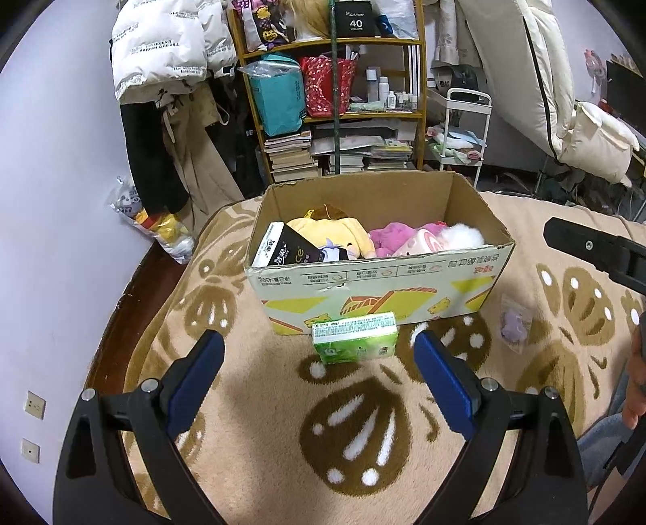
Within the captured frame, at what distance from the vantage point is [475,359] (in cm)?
22.1

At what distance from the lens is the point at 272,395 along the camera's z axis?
0.229m

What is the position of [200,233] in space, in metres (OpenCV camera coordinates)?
(-0.528, -0.133, 1.010)

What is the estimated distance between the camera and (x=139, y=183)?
0.708 meters

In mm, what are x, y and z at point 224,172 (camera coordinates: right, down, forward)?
(-384, -367, 913)

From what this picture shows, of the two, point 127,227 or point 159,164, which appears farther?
point 127,227

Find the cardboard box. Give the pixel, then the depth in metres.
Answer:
[376,283], 0.200 metres

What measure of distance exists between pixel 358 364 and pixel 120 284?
1090 mm

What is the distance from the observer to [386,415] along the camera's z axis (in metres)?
0.202

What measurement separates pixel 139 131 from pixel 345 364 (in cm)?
92.3

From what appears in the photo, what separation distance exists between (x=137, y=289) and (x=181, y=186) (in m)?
0.523

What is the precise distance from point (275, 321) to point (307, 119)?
0.865 m

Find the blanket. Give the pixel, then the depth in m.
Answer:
(283,404), 0.221 m

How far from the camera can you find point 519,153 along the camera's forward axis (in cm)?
105.7

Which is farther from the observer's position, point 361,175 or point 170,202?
point 170,202

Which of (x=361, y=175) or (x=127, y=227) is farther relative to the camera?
(x=127, y=227)

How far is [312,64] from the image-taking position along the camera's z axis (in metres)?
0.691

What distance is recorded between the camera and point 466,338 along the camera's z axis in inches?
9.41

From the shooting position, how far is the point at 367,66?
2.818 feet
